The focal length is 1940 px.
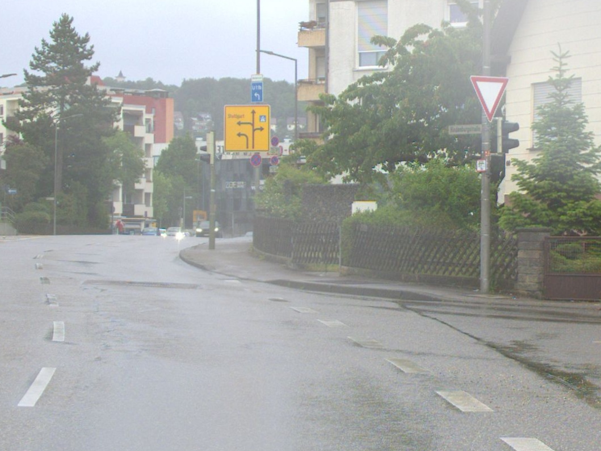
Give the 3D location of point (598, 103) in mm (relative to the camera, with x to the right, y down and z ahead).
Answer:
(4938, -2020, 32118)

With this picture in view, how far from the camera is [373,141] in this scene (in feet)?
137

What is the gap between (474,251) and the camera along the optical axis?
3256 centimetres

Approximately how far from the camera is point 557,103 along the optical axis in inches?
1488

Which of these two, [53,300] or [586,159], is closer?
[53,300]

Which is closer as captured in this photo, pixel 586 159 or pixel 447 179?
pixel 586 159

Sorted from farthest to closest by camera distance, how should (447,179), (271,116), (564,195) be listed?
(271,116) → (447,179) → (564,195)

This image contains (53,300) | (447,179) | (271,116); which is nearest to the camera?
(53,300)

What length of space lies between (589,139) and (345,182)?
2111 centimetres

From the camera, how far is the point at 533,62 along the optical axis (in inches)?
1517

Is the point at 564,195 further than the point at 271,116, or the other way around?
the point at 271,116

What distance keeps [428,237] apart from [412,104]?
31.4 ft

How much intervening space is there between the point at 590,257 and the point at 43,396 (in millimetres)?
18535

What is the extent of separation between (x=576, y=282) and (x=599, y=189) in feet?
6.65

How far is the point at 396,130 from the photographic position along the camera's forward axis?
137ft

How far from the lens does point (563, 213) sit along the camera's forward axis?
104 feet

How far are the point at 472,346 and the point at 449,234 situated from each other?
12.9m

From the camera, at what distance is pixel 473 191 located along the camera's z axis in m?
36.2

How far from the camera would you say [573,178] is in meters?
32.0

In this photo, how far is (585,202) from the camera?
31.9 m

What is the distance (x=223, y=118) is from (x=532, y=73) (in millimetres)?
24982

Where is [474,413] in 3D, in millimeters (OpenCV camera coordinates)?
(1233, 1330, 13786)

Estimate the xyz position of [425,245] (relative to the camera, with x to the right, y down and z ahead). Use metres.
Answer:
(2.17, 0.35, 33.69)
